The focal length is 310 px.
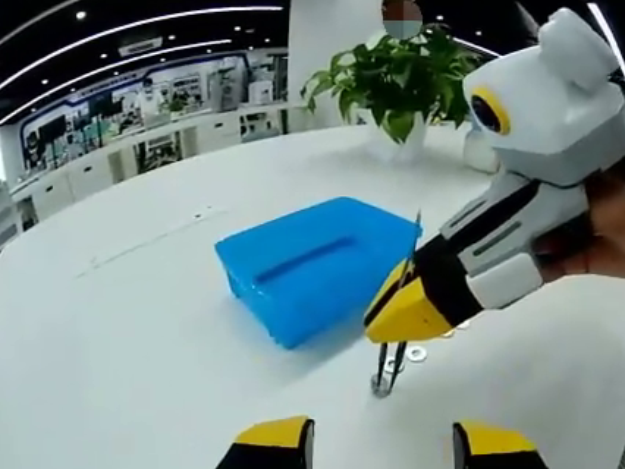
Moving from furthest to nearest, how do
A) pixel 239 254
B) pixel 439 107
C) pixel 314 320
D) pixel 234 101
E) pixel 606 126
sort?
1. pixel 234 101
2. pixel 439 107
3. pixel 239 254
4. pixel 314 320
5. pixel 606 126

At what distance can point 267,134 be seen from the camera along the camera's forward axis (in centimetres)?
370.1

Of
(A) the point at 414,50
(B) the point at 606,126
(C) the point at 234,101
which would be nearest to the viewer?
(B) the point at 606,126

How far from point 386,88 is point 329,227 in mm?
386

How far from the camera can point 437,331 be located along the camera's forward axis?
0.138 m

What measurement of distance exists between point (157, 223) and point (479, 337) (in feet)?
1.690

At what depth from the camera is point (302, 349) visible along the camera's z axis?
235 millimetres

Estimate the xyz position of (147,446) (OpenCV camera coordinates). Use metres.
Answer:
(-0.131, 0.141, 0.161)

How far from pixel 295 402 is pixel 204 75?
5.716 m

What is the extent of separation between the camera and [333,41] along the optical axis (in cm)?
266.1

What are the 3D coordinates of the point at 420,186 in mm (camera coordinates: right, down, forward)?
(196, -91, 543)

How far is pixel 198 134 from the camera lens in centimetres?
238.4

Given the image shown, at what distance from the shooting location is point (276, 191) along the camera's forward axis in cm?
56.6

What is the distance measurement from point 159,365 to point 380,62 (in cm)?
64.6

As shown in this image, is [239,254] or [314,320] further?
[239,254]

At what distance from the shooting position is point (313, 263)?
1.103 ft

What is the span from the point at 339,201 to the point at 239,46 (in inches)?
215.53

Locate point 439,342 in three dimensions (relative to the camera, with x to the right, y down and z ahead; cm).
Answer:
(10.0, 8.7, 22.2)

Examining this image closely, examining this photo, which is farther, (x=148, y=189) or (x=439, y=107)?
(x=148, y=189)

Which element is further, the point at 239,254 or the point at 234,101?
the point at 234,101

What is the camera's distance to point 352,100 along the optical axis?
0.603 m

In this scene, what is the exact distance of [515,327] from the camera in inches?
8.69

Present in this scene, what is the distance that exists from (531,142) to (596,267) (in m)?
0.080
